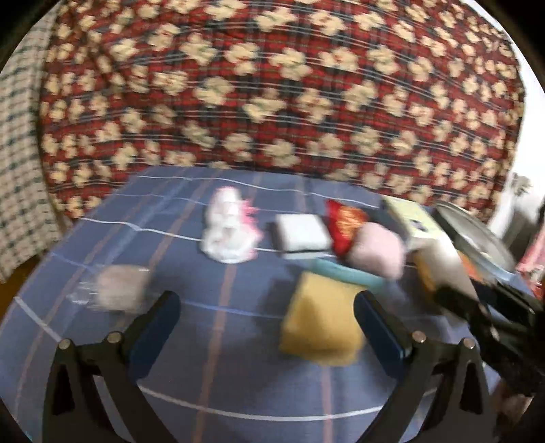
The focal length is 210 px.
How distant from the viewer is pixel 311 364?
0.144 meters

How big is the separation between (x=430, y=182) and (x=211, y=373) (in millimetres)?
677

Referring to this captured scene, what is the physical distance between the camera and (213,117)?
1.259 feet

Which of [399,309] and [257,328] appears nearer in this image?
[257,328]

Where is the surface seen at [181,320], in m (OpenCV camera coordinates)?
(-0.076, 0.078, 0.163)

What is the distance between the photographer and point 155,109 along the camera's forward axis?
370 mm

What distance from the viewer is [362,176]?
18.49 inches

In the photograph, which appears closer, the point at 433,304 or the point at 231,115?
the point at 433,304

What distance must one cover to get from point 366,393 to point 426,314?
13.8cm

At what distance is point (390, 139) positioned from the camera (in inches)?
15.67

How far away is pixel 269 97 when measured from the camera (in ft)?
1.165

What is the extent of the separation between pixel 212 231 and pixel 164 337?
0.139m

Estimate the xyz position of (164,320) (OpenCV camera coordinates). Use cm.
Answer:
(-5.0, 4.2, 8.7)

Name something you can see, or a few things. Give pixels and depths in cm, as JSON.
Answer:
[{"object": "yellow foam sponge block", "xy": [320, 320], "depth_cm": 13.5}, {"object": "pink fluffy cushion", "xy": [376, 252], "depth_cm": 21.8}]

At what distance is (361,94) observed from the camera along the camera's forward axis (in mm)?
335

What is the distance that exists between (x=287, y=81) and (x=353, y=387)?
0.473 metres

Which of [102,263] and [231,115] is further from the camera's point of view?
[231,115]

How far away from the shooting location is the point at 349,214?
27.2 cm
